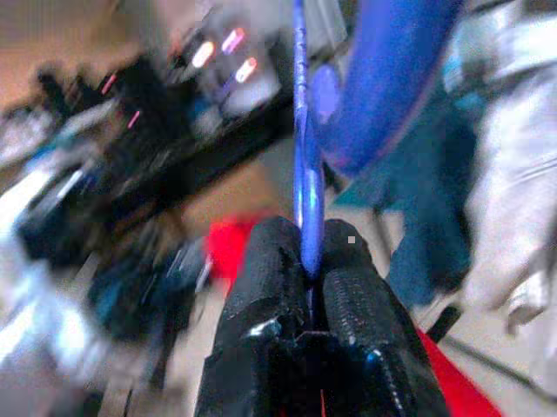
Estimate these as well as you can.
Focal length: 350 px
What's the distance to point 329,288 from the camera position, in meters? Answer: 0.065 m
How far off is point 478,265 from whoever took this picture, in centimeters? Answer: 51.9 cm
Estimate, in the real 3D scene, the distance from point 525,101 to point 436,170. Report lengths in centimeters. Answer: 16.2 cm
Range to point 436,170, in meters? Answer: 0.546 m
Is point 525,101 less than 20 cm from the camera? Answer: no
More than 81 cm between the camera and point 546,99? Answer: no
